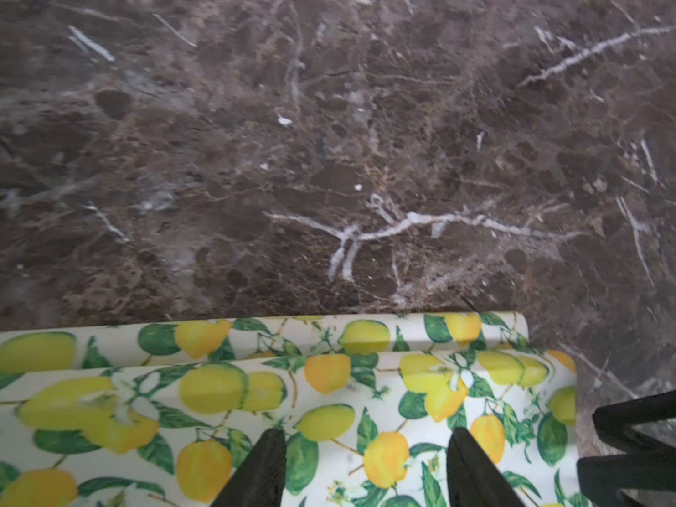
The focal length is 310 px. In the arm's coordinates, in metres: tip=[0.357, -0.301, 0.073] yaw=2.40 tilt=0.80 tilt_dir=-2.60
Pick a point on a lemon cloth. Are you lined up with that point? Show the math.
Lemon cloth: at (95, 430)
Going straight down, the gripper lands at: (331, 426)
Offset right in the picture ≈ -0.086 m
Offset up in the picture ≈ 0.004 m
Picture right, in the arm's axes = (cos(yaw), sin(yaw)) = (cos(2.40), sin(2.40)) = (-0.737, 0.675)
Picture up, in the arm's axes = (-sin(yaw), cos(yaw)) = (-0.675, -0.737)
Move = offset right · picture right + offset up · picture up = -0.086 · (-0.737, 0.675) + 0.004 · (-0.675, -0.737) = (0.061, -0.061) m
Goal = tip + move = (0.357, -0.301) + (0.061, -0.061) = (0.418, -0.362) m
Distance to move = √(0.061² + (-0.061)²) = 0.086 m
Lined up (within 0.02 m)? 0.086 ≥ 0.02, so no
